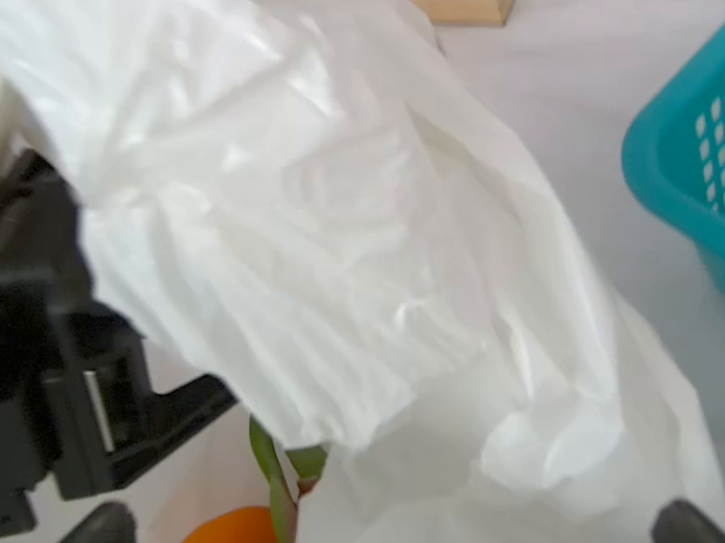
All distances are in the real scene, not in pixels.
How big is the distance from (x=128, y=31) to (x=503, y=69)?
0.366 meters

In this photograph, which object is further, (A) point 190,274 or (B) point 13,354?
(B) point 13,354

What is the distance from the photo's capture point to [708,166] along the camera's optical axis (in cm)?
26.7

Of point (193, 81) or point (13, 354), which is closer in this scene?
point (193, 81)

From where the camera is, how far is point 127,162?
0.349 ft

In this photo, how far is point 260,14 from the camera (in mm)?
106

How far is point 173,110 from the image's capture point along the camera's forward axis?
10.5 centimetres

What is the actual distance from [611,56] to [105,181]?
0.382m

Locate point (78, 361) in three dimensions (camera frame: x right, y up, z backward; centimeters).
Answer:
(-7.3, -2.1, -15.8)

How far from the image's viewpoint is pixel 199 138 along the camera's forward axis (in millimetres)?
107

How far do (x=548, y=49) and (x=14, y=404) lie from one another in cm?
39.1

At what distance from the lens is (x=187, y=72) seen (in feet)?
0.341

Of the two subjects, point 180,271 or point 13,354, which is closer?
point 180,271

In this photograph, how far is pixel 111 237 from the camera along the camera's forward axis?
4.21 inches

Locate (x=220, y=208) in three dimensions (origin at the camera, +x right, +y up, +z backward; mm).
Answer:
(-26, 11, -107)

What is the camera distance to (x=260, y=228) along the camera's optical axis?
4.21 inches

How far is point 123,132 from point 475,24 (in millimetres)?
408

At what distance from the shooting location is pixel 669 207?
22.0 centimetres

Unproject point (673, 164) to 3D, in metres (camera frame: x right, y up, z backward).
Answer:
(0.137, 0.045, -0.248)
